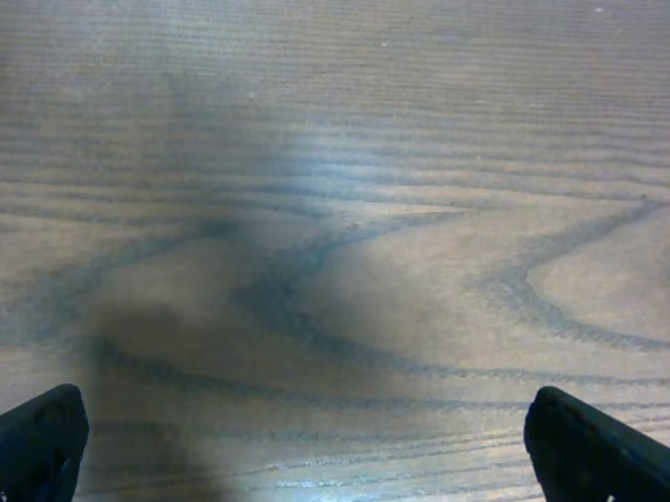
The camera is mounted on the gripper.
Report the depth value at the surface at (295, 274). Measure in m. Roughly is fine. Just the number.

0.19

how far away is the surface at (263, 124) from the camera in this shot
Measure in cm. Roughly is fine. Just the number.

21

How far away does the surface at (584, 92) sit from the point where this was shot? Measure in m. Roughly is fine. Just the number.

0.26

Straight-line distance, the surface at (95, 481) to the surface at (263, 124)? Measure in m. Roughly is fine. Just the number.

0.16

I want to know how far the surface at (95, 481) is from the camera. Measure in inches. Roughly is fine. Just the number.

6

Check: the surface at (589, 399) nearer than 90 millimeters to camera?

no

